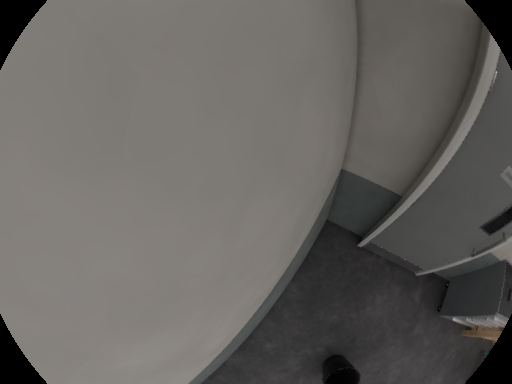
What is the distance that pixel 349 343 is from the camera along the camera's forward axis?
102.1cm

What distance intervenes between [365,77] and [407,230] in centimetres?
103.4

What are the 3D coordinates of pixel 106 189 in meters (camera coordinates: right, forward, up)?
(-0.085, 0.071, 0.001)

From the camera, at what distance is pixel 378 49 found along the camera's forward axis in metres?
0.352

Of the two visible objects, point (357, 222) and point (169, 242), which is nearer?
point (169, 242)

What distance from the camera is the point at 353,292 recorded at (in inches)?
51.30

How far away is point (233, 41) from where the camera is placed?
0.092m

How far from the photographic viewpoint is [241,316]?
1.664 ft

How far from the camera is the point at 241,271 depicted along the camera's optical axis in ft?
0.966

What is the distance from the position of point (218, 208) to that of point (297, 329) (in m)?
1.775

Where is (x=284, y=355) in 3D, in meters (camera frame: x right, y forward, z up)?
(0.283, 1.123, -1.621)

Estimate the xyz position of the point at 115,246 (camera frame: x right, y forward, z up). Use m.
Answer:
(-0.097, 0.085, -0.037)

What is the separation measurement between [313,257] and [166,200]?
5.808 ft

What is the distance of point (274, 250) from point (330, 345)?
1641 millimetres

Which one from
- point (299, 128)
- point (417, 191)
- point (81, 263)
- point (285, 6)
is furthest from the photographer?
point (417, 191)

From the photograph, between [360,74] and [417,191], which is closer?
[360,74]

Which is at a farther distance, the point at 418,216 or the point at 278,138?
the point at 418,216

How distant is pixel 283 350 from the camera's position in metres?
1.158

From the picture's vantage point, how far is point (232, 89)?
117 millimetres

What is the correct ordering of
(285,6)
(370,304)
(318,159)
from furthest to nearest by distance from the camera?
(370,304), (318,159), (285,6)

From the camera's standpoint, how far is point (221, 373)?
108.3 centimetres

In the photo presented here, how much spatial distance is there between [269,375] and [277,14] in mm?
2245

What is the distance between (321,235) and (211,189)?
70.53 inches
